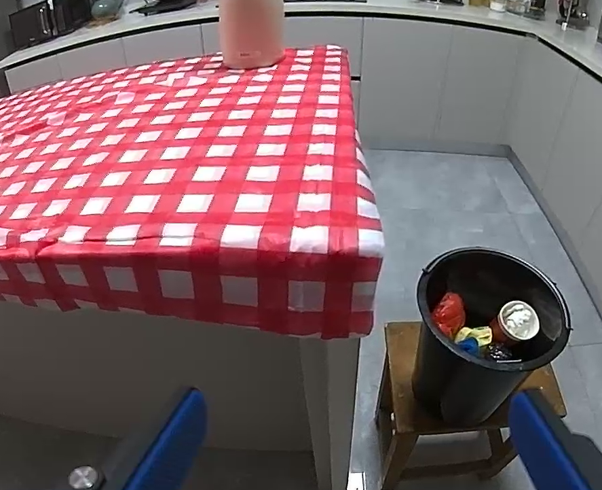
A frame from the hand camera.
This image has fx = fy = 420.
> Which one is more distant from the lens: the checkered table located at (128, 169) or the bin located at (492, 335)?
the bin
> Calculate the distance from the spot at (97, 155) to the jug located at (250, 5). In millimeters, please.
388 mm
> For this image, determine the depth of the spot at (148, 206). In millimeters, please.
419 mm
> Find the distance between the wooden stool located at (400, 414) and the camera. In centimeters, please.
67.2 cm
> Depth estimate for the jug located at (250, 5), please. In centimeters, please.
66.9 cm
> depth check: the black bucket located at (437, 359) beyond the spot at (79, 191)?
yes
